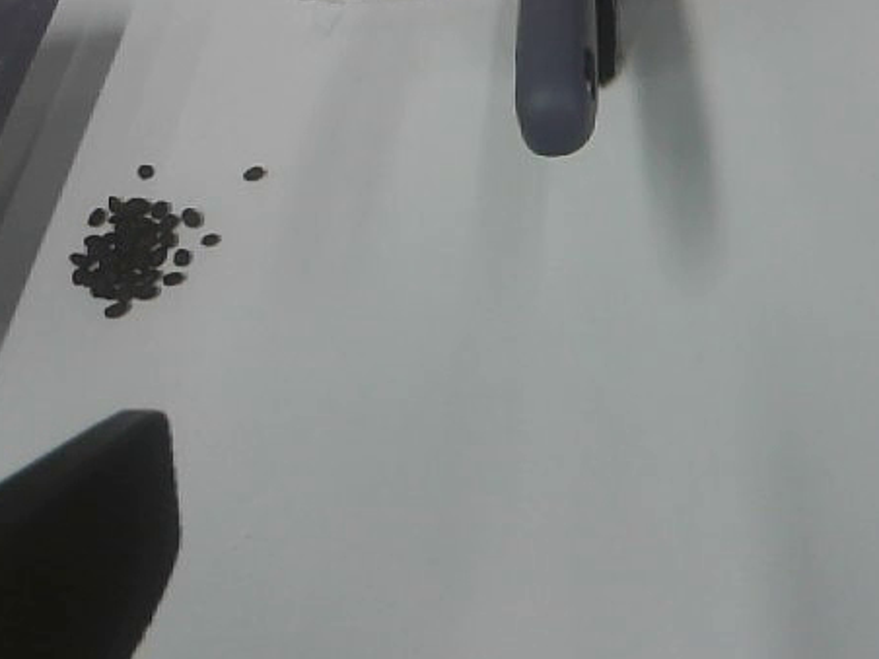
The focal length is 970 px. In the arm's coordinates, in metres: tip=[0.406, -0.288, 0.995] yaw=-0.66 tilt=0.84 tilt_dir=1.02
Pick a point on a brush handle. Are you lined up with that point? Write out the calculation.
Brush handle: at (557, 34)
Where the gripper would land, going straight down: (636, 641)
Error right in the picture ≈ -0.016 m
Error up in the picture ≈ 0.186 m
Picture right, in the arm's axes = (cos(yaw), sin(yaw)) = (cos(-0.66), sin(-0.66)) = (0.790, -0.613)
Picture up, in the arm's axes = (-sin(yaw), cos(yaw)) = (0.613, 0.790)
Move = error right × picture right + error up × picture up = -0.016 × (0.790, -0.613) + 0.186 × (0.613, 0.790) = (0.101, 0.157) m
Target = tip + move = (0.406, -0.288) + (0.101, 0.157) = (0.507, -0.131) m
Distance to move = √(0.101² + 0.157²) = 0.187 m
Lined up (within 0.02 m)? 0.187 ≥ 0.02, so no
